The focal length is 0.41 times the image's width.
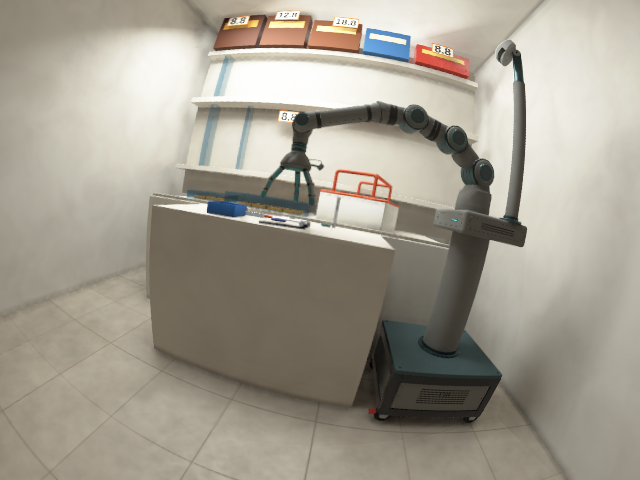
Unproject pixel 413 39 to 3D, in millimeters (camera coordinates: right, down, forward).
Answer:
(903, -1937, 1898)

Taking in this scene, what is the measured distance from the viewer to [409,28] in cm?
174.3

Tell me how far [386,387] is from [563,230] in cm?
118.2

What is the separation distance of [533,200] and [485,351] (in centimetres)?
105.9

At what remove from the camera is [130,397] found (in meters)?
0.71

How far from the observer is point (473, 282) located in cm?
91.8

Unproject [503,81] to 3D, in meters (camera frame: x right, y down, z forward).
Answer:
(1.560, -1.348, 1.552)

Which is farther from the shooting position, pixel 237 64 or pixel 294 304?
pixel 237 64

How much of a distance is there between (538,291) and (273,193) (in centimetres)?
210.1

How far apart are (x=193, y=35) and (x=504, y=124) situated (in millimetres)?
2978

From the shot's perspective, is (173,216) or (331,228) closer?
(173,216)

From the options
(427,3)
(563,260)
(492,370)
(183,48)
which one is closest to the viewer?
(492,370)

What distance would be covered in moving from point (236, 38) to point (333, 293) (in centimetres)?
247.6

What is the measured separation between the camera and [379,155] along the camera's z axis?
208.7 centimetres

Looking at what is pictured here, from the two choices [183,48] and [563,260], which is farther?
[183,48]

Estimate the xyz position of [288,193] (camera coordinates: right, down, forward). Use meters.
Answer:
(-0.271, -0.399, 2.216)

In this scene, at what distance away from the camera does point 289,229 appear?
0.91 m

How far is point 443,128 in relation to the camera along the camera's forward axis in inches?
34.25

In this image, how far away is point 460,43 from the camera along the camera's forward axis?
5.616 feet

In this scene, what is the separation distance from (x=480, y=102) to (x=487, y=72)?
334mm

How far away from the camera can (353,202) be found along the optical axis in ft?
4.71

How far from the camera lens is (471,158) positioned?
0.89 metres

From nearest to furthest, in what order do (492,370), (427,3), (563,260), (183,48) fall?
(492,370)
(563,260)
(427,3)
(183,48)
